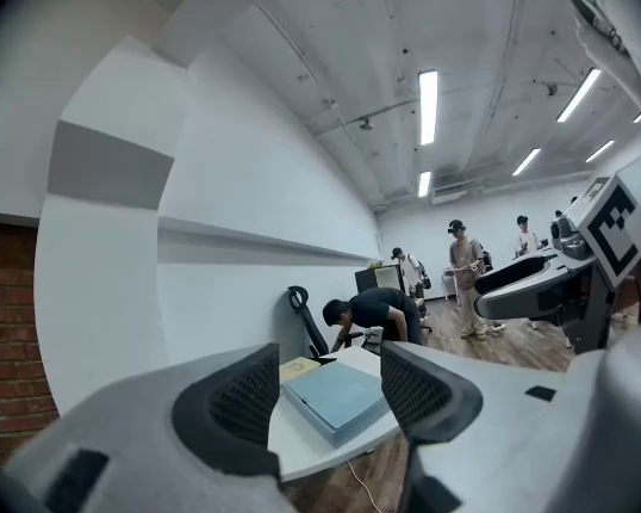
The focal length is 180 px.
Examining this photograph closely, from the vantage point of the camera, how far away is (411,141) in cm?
289.7

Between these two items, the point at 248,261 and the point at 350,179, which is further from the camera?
the point at 350,179

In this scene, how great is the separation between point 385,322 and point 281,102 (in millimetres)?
2474

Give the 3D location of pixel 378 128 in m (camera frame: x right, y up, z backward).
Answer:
(0.950, 2.153, -2.530)

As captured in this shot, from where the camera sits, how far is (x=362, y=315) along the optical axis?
4.559ft

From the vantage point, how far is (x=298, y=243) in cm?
146.1

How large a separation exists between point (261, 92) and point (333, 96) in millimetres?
856

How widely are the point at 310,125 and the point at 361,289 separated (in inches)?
88.18

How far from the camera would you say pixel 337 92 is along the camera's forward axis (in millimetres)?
1615

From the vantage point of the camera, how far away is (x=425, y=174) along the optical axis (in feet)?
11.228

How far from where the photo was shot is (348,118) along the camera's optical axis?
79.25 inches

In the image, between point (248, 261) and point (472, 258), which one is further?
point (472, 258)

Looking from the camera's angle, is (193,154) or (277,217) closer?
(193,154)

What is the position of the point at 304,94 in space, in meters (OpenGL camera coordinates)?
(-0.196, 1.790, -1.582)

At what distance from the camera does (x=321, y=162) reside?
7.604 ft

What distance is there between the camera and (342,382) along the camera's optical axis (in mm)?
519

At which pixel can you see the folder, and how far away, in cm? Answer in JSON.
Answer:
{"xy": [336, 401], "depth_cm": 42.0}

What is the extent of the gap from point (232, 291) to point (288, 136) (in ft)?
5.174
